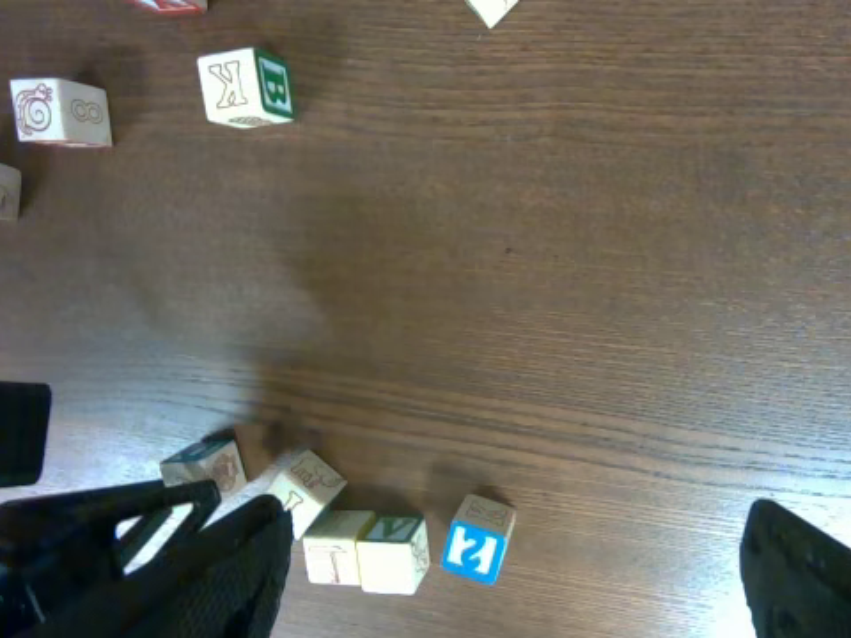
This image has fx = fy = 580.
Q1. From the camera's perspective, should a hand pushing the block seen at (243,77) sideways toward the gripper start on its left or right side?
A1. left

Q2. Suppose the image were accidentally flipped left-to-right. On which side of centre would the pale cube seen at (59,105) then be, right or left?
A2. right

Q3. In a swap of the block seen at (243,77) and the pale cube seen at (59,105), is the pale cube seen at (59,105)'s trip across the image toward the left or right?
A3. right

